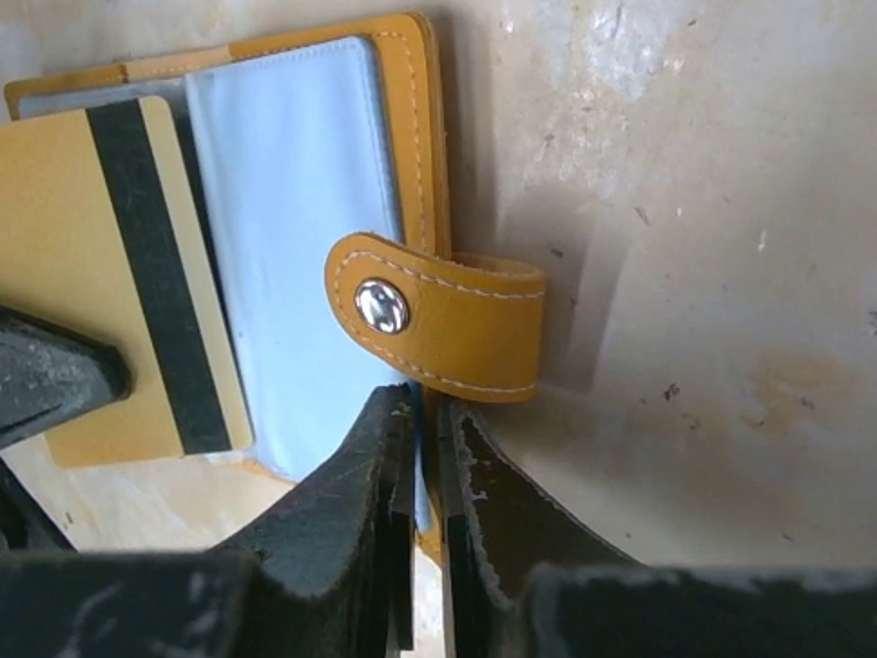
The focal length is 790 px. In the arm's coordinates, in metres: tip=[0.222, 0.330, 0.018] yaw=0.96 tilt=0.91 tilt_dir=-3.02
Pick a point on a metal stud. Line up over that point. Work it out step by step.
Metal stud: at (381, 301)
Where the gripper would land: (446, 393)
Error right in the image ≈ 0.000 m
Error up in the image ≈ 0.022 m
Image right, in the arm's axes = (cos(yaw), sin(yaw)) = (cos(0.96), sin(0.96)) = (0.574, 0.819)
Image up, in the arm's axes = (-sin(yaw), cos(yaw)) = (-0.819, 0.574)
Move = error right × image right + error up × image up = 0.000 × (0.574, 0.819) + 0.022 × (-0.819, 0.574) = (-0.018, 0.013) m
New position = tip + move = (0.222, 0.330) + (-0.018, 0.013) = (0.204, 0.343) m
Length of the move = √((-0.018)² + 0.013²) = 0.022 m
Lined up before moving (within 0.02 m)? 0.022 ≥ 0.02, so no
